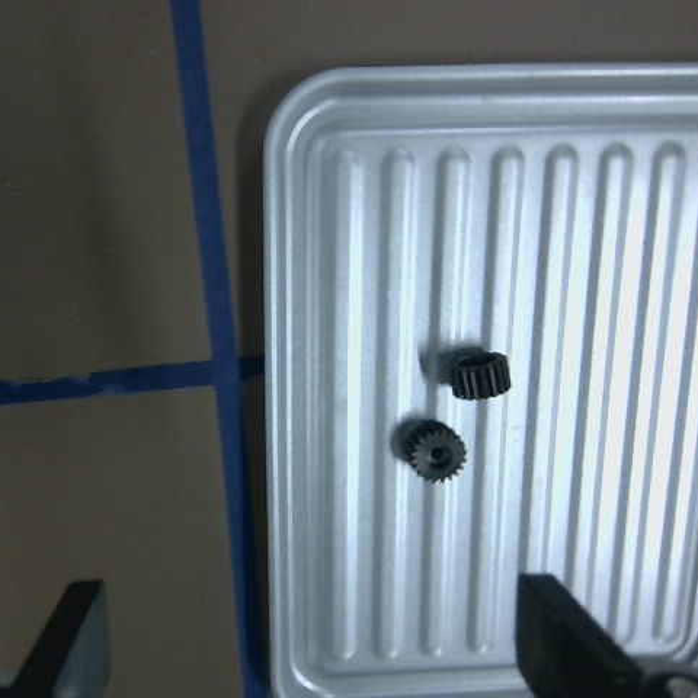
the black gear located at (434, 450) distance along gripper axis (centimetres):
11
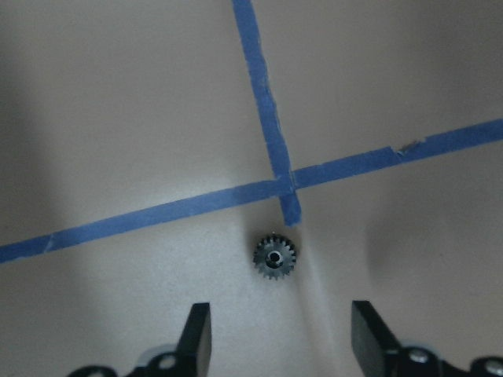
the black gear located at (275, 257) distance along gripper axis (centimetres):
3
